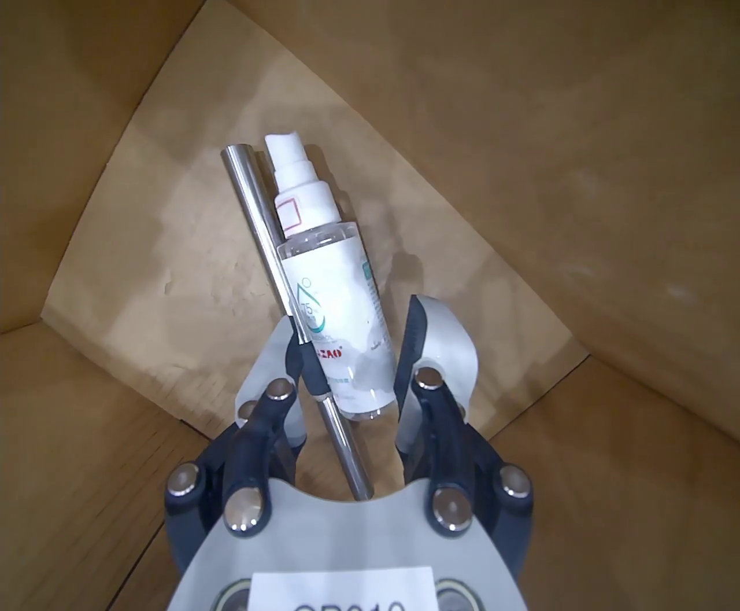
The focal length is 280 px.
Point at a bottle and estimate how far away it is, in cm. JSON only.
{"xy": [322, 253], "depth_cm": 12.5}
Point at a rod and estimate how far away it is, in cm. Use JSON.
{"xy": [240, 159], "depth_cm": 13.5}
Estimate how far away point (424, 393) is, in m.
0.08
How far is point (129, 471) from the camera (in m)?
0.15
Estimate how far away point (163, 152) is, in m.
0.15
